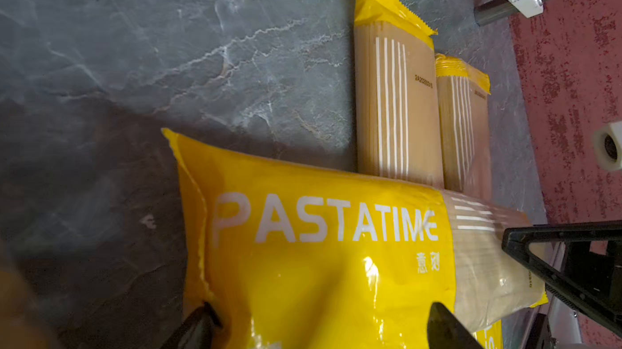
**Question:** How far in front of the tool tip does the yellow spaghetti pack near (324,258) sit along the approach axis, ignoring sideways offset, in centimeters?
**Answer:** ~2 centimeters

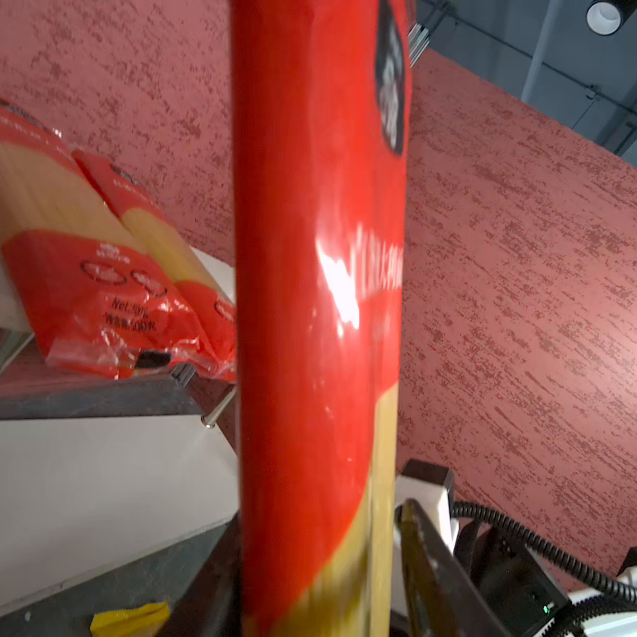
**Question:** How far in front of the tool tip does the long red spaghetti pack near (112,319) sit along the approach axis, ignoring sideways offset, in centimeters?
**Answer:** ~9 centimeters

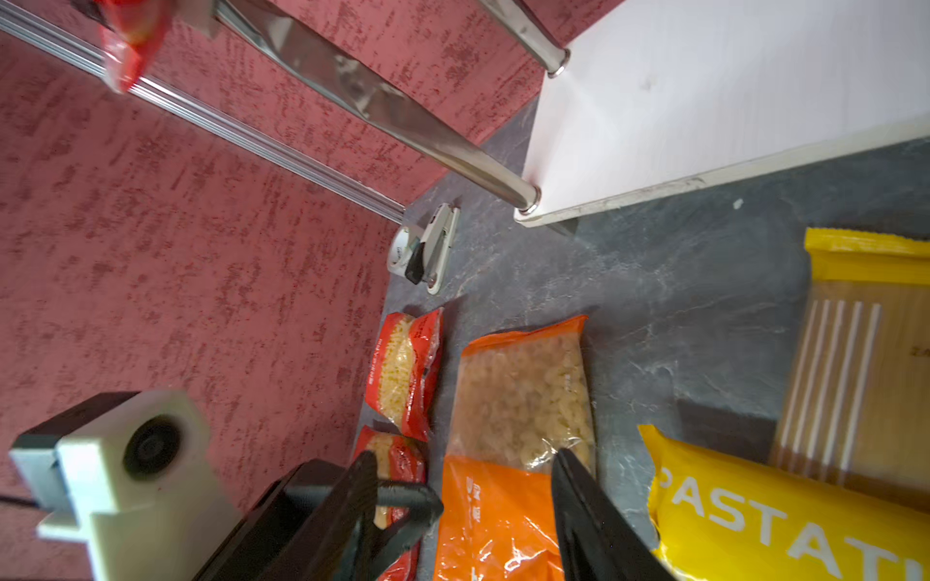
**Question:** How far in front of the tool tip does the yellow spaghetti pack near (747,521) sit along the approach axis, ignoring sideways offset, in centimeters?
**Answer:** ~3 centimeters

